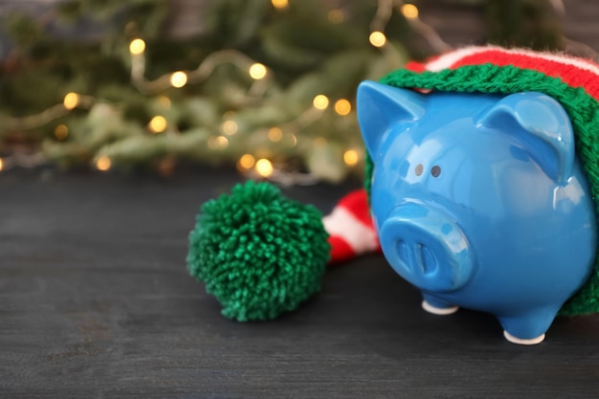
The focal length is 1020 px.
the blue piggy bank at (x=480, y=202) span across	118 mm.
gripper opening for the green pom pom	62 mm.
